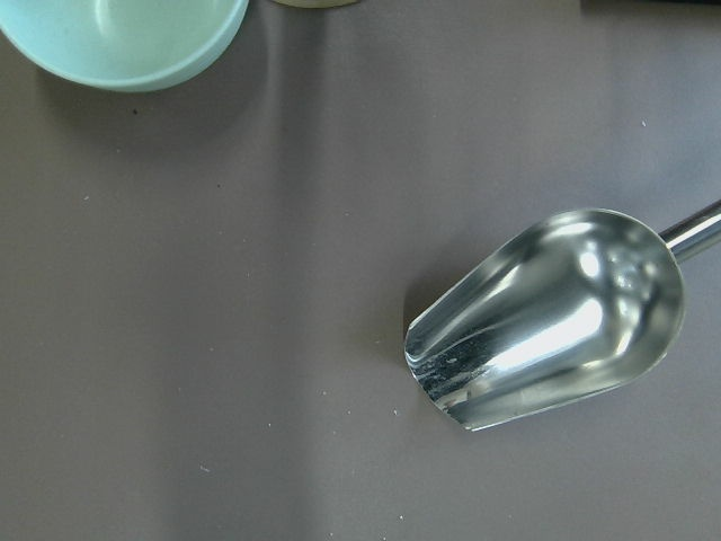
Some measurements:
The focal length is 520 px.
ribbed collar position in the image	Not in frame
